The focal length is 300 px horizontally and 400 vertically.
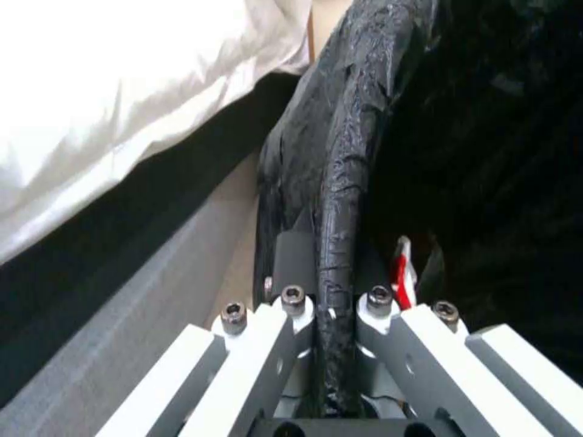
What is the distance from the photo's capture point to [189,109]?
0.40 m

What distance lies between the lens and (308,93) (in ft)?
0.47

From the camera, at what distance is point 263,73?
0.55 meters

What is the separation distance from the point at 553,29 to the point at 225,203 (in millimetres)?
580

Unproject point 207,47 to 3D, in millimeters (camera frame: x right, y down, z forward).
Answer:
(-115, -177, 404)

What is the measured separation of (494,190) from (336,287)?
165mm

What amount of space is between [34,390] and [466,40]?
0.43 m

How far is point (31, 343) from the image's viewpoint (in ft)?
0.99

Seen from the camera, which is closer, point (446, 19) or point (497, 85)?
point (446, 19)

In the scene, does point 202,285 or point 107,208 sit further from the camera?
point 202,285

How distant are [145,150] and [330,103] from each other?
0.949 ft

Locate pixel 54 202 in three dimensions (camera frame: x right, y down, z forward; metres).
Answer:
(-0.211, -0.012, 0.263)

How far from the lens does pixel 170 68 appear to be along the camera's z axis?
13.87 inches

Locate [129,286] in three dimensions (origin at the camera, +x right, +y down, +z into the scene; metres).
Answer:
(-0.221, 0.066, 0.402)

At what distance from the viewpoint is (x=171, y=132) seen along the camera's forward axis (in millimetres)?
375

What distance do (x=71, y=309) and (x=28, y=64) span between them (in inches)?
7.99

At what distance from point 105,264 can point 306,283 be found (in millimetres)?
355

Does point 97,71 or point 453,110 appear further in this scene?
point 97,71

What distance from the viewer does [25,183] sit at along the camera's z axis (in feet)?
0.76

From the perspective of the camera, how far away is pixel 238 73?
485 millimetres

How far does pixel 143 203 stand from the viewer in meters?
0.41

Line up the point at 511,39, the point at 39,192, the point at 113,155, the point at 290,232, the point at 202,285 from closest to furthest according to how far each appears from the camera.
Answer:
the point at 290,232 < the point at 511,39 < the point at 39,192 < the point at 113,155 < the point at 202,285

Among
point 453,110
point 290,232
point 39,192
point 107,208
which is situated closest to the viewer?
point 290,232
